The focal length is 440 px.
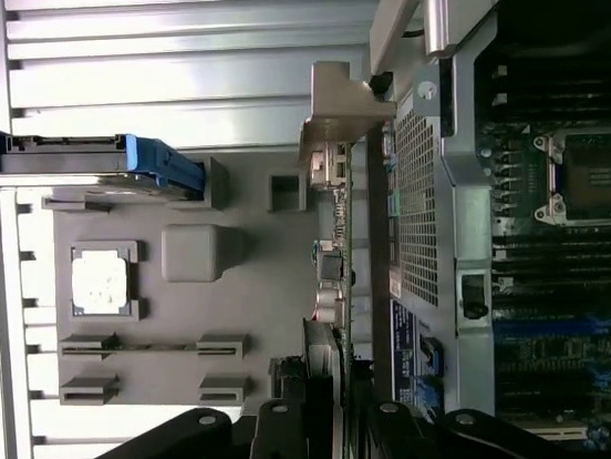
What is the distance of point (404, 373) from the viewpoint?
0.342m

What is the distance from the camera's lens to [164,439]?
0.089 metres

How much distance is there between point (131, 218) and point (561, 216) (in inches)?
13.45

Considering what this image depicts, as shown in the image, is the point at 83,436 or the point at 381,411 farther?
the point at 83,436

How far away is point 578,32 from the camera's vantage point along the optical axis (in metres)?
0.306

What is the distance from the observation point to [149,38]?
0.362m

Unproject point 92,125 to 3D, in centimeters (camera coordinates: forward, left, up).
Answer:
(36.3, 17.7, 8.6)

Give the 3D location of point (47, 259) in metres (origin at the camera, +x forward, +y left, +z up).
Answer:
(0.363, 0.218, -0.026)

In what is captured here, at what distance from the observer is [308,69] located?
358mm

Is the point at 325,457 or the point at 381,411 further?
the point at 325,457

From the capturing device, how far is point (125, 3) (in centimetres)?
36.2

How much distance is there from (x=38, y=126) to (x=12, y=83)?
42 mm

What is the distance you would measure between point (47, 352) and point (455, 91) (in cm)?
37.4

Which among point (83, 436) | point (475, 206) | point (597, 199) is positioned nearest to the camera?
point (475, 206)

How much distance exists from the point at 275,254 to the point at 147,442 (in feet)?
0.877

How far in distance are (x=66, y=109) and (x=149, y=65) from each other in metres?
0.079

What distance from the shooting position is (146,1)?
1.188ft

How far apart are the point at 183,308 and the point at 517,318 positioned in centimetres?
26.7

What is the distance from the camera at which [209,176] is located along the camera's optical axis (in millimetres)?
317

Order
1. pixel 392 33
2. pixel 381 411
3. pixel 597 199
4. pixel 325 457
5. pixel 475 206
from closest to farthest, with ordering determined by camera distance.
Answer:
pixel 381 411 < pixel 325 457 < pixel 475 206 < pixel 392 33 < pixel 597 199

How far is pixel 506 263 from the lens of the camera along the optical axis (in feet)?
1.102

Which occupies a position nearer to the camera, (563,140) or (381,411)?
(381,411)

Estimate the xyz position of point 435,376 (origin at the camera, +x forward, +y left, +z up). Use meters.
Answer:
(0.217, -0.066, -0.074)
